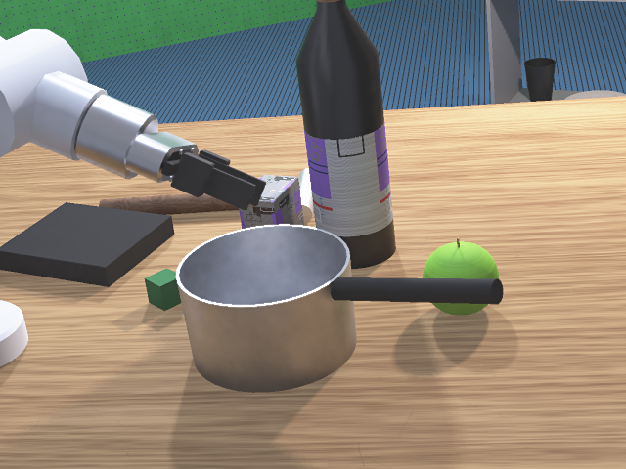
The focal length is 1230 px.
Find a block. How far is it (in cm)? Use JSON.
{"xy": [162, 289], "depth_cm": 131.5}
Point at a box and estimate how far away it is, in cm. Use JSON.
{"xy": [86, 243], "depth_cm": 143.8}
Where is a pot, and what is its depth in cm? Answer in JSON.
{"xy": [295, 324], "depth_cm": 113.1}
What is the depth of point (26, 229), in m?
1.494
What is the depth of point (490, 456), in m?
1.032
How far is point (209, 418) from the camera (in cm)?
113.0
